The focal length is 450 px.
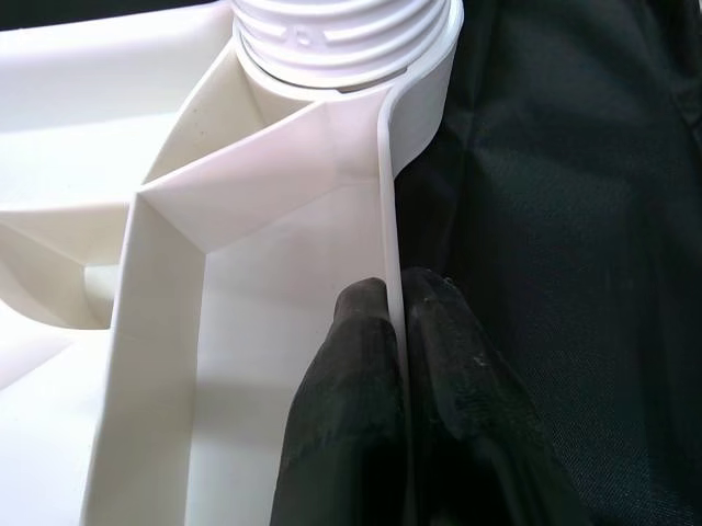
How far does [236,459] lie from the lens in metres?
0.122

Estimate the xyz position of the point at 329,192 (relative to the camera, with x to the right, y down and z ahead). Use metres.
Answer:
(-0.008, -0.023, 0.147)

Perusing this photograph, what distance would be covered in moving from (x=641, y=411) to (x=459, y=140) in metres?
0.092

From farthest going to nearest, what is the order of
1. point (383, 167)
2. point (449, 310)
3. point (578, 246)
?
1. point (578, 246)
2. point (383, 167)
3. point (449, 310)

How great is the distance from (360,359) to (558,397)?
76 millimetres

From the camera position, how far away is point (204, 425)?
0.419ft

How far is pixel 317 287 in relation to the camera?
0.454 feet

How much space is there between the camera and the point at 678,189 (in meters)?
0.129

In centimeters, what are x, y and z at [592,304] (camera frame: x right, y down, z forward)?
(6.6, 1.2, 12.5)

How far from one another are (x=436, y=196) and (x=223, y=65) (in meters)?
0.076

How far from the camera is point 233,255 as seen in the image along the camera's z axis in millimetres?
149

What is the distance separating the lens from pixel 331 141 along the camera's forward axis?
0.412 feet

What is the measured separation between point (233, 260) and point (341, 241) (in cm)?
3.7

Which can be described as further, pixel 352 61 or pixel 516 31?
pixel 516 31

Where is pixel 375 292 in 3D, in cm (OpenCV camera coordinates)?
(0.4, 0.5, 8.1)

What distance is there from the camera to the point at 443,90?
5.22 inches

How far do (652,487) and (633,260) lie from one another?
0.190 feet

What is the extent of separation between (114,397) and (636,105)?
0.173m

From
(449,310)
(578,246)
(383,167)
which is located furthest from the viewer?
(578,246)

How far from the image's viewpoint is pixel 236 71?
14.0cm

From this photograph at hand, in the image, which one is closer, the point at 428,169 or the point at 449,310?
the point at 449,310

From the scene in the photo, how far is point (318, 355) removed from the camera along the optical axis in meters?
0.071

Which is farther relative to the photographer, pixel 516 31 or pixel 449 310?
pixel 516 31
